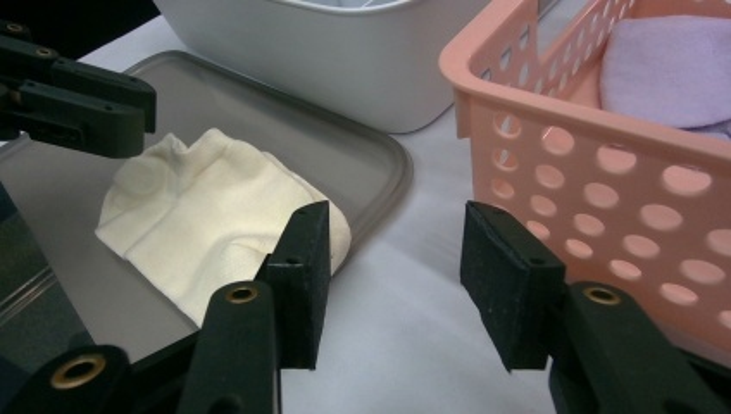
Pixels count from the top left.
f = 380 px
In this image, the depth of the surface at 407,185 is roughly 7.7 inches.
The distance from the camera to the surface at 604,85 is 7.9 inches.
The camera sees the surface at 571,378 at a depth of 2.6 inches.
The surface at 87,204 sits 9.5 inches from the camera.
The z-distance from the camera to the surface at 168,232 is 7.4 inches.
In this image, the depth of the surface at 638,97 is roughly 7.4 inches.
